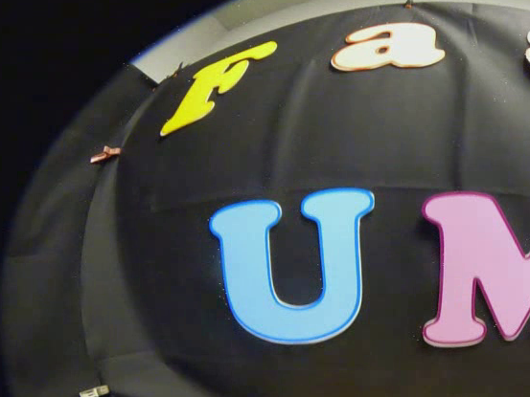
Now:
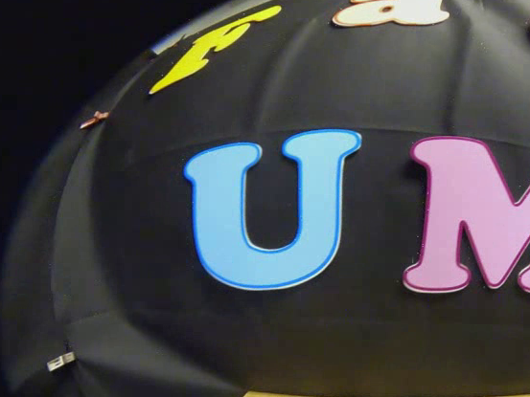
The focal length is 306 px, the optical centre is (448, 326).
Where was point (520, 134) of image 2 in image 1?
[527, 183]
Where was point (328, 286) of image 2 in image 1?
[352, 338]
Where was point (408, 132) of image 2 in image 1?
[418, 189]
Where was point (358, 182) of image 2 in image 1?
[374, 239]
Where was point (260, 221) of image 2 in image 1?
[286, 279]
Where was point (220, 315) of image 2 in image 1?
[252, 361]
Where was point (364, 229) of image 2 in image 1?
[384, 286]
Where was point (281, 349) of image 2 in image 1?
[311, 393]
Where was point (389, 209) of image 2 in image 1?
[406, 267]
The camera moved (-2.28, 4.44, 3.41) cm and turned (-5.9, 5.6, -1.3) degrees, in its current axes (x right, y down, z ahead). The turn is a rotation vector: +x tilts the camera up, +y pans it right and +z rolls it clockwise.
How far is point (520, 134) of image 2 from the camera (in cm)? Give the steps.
In image 1: (527, 183)
Lens distortion: too large to triangulate
Depth by eye ≈ 40.1 cm
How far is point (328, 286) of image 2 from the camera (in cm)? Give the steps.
In image 1: (352, 338)
Lens distortion: too large to triangulate
Depth by eye ≈ 49.7 cm
